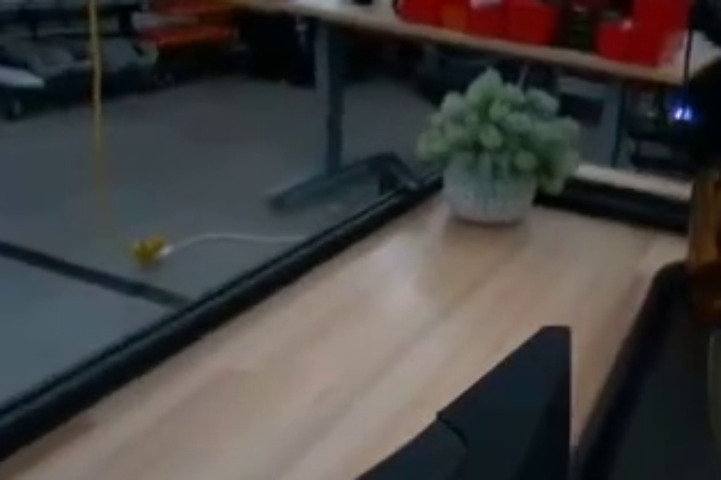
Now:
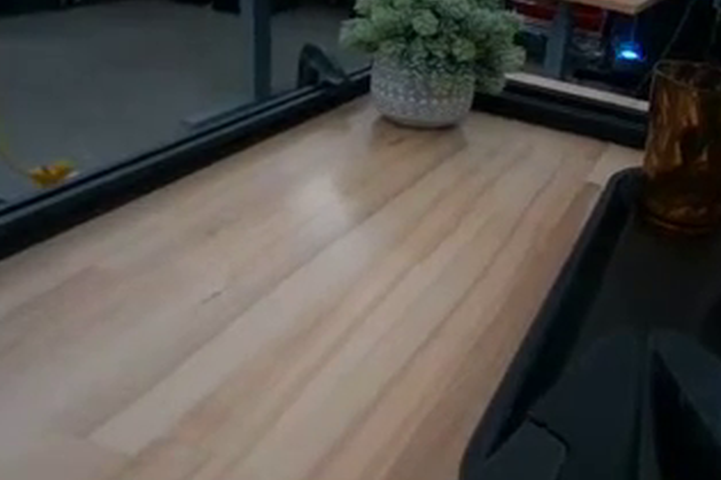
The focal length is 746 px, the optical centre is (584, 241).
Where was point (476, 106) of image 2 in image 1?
[537, 202]
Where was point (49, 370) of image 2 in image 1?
[205, 461]
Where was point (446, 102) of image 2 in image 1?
[511, 203]
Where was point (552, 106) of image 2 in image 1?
[606, 200]
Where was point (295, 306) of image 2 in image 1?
[391, 401]
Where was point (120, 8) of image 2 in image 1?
[206, 87]
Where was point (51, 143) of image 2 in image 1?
[147, 218]
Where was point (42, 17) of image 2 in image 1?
[138, 99]
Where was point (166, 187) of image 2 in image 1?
[279, 293]
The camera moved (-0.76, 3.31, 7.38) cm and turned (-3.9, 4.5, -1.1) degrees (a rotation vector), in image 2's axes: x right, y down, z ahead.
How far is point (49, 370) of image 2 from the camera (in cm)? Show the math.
In image 1: (205, 461)
Lens distortion: too large to triangulate
Depth by eye ≈ 32.4 cm
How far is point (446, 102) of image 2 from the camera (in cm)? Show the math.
In image 1: (511, 203)
Lens distortion: small
With the camera's turn undone = (511, 203) rotated by (3.9, -4.5, 1.1) degrees = (452, 149)
Shift in y = 149 - 102 = 47 px
Pixels from centre = 149 - 241 = -92 px
Depth = (focal length * move down - pixels from centre * move ahead) / shift = (746 * 3.31 - (-92) * 7.38) / 47 = (2469.26 - (-678.96)) / 47 = 3148.22 / 47 = 67.0 cm
